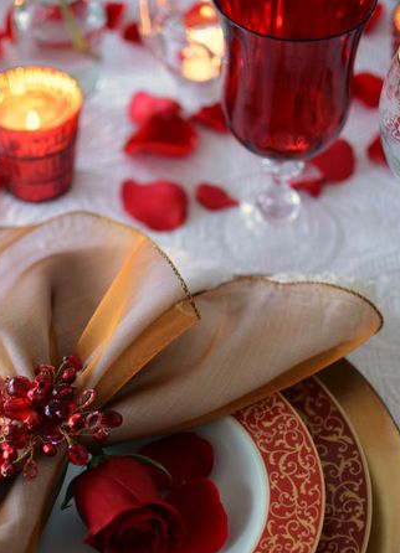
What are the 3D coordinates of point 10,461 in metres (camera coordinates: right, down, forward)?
(-0.11, 0.11, 0.55)

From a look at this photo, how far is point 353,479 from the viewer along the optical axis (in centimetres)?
61

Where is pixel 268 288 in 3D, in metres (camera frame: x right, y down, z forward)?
(0.05, 0.01, 0.67)

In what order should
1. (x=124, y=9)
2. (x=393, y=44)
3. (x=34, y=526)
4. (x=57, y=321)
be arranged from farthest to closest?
(x=124, y=9)
(x=393, y=44)
(x=57, y=321)
(x=34, y=526)

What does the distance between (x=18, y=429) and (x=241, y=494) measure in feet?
0.48

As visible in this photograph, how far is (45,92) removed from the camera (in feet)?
2.89

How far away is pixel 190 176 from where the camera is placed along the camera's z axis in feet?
2.95

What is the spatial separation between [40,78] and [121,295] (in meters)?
0.34

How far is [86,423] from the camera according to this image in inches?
22.1

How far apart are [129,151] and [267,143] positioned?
17 centimetres

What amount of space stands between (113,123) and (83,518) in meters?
0.50

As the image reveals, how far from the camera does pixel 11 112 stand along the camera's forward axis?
86cm

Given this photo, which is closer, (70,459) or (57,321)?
(70,459)

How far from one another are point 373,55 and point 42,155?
1.26ft

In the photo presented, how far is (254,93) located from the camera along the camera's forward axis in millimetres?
756

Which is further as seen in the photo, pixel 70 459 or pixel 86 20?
pixel 86 20

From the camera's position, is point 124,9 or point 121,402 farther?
point 124,9

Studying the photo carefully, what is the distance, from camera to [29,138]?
825 mm

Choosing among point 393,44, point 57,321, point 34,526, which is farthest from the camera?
point 393,44

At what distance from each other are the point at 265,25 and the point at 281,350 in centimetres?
30

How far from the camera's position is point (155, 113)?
922mm

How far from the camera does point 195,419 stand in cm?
61

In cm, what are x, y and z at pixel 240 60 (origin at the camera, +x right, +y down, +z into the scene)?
(3, -17, 74)
